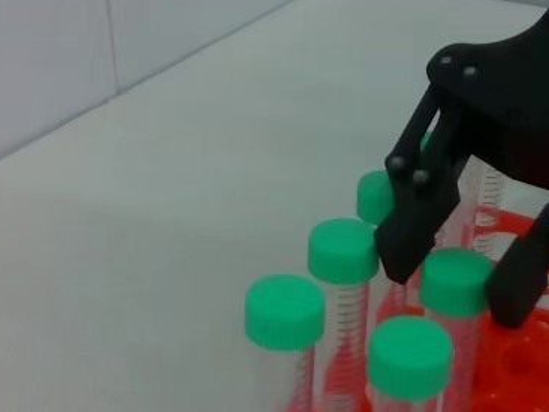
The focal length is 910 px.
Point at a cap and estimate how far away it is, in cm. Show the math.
Pixel: (410, 349)
Edge pixels: (370, 354), (451, 362)
Span in the image = √((451 - 370)² + (362 - 354)²) = 81 px
True span ≈ 2.0 cm
Depth = focal length · true span / span in the image = 910 · 2.0 / 81 = 22.5 cm
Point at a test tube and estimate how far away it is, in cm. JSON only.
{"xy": [283, 304], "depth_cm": 23.2}
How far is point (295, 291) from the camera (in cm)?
23.6
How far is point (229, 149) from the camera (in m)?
0.562
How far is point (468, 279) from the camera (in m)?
0.245
